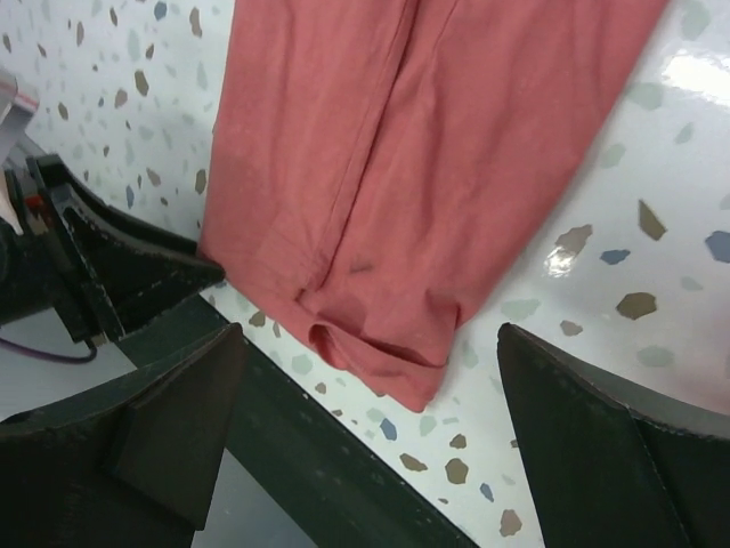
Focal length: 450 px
pixel (x=233, y=249) camera distance ... 320 mm
straight-line distance pixel (x=414, y=239) to pixel (x=116, y=303) ... 189 mm
pixel (x=233, y=249) to pixel (x=45, y=414) straight line ... 254 mm
